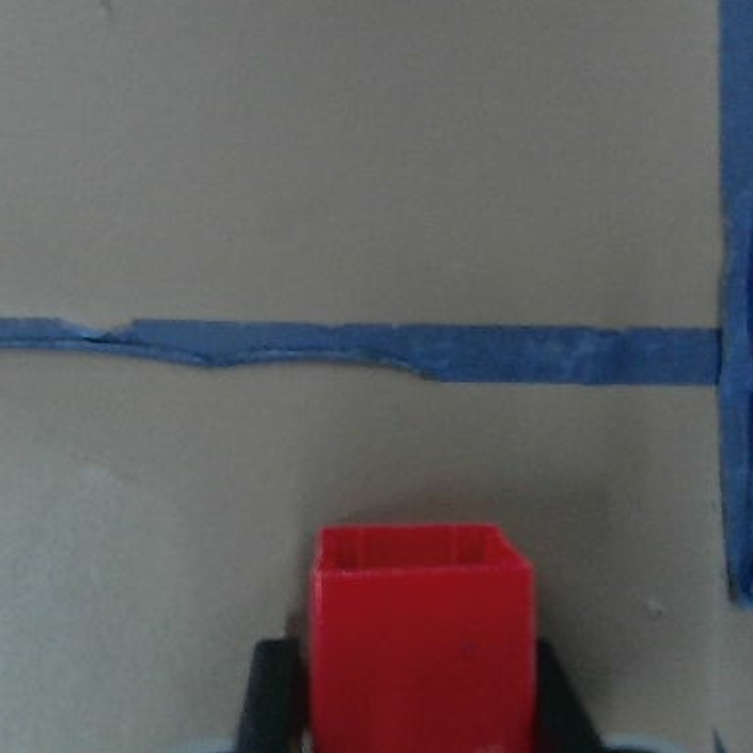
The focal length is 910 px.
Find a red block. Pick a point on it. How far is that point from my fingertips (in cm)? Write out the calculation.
Where the fingertips would meet: pixel (400, 695), depth ~ 16.0 cm
Red block: pixel (422, 610), depth ~ 12.9 cm
Forward = object depth - fingertip depth = 12.9 - 16.0 = -3.1 cm
Right of the fingertips ~ 0.1 cm
Down from the fingertips ~ -2.3 cm
Straight-line distance = sqrt(forward**2 + right**2 + down**2) = sqrt((-3.1)**2 + 0.1**2 + (-2.3)**2) = 3.9 cm
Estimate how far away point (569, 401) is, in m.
0.160
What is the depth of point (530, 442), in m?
0.160
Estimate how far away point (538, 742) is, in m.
0.129
